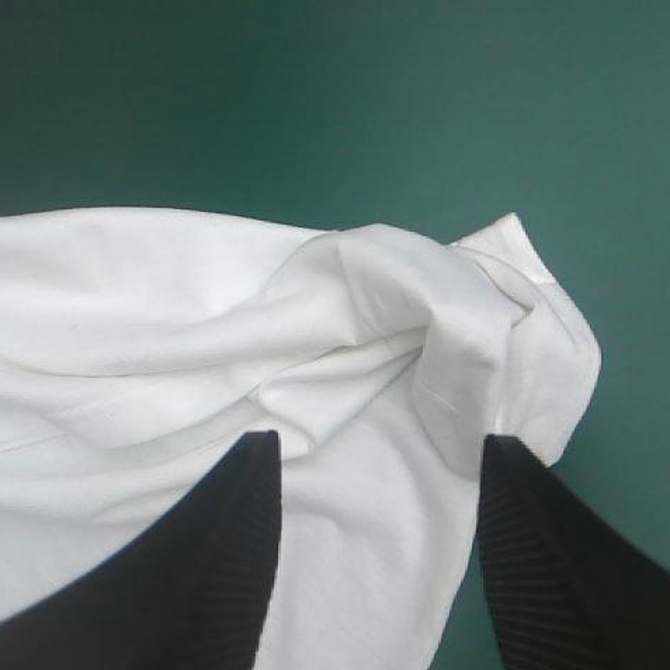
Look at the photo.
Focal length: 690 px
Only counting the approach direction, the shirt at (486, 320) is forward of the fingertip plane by 10cm.
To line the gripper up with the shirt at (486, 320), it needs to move 3cm to the right.
